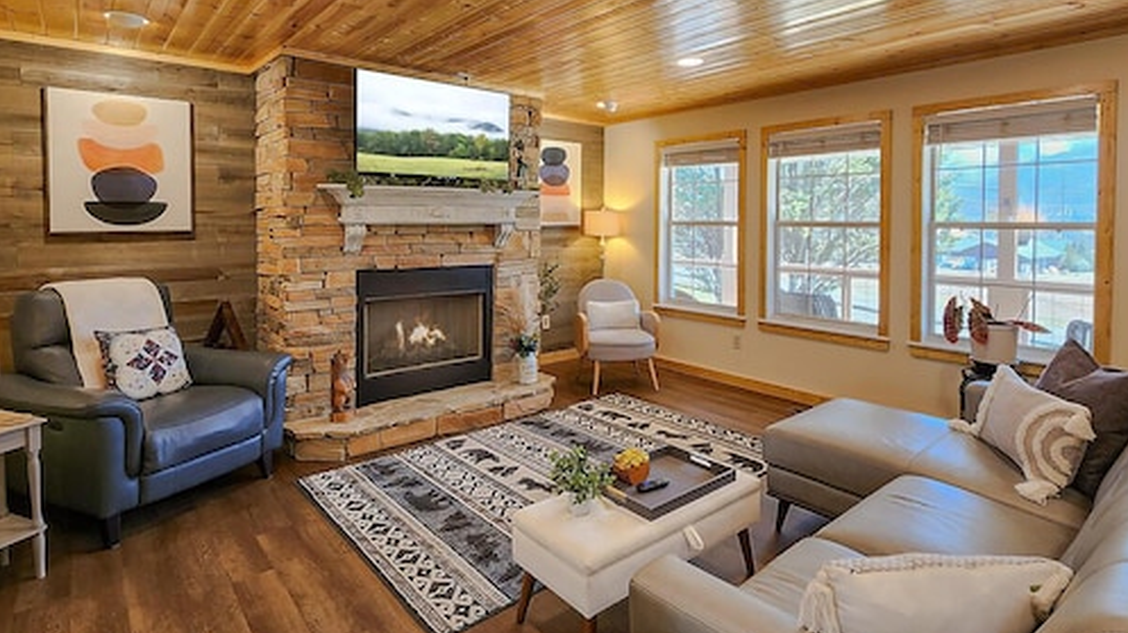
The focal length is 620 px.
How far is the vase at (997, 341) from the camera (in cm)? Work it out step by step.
Opposite edges: (970, 343), (1018, 343)
Actual span ≈ 26.5 cm
Apparent span = 1018 - 970 = 48 px
Distance from the camera = focal length * actual span / apparent span = 620 * 26.5 / 48 = 342.3 cm
